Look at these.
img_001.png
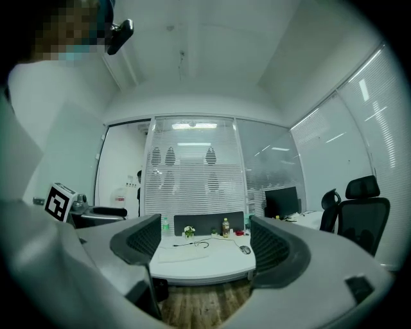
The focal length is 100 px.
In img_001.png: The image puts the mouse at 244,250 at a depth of 23.0 inches.
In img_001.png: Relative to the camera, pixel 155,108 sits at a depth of 50.4 inches.
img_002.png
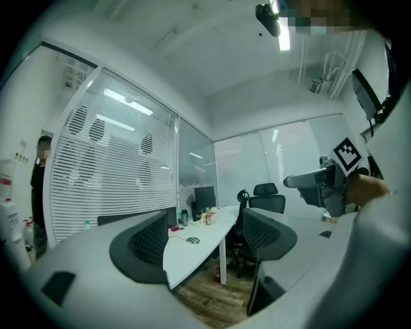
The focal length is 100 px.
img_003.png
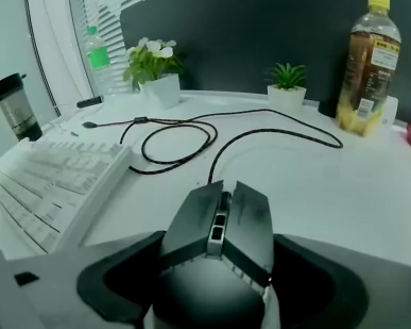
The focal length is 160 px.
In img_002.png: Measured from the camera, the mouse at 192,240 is 26.9 inches away.
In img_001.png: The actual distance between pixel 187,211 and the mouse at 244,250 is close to 27.1 inches.
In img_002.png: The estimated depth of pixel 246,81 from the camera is 81.7 inches.
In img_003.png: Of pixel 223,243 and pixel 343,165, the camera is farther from pixel 343,165.
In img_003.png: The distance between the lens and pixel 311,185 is 5.2 inches.
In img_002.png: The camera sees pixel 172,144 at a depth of 49.9 inches.
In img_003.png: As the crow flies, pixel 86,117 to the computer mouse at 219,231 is 19.0 inches.
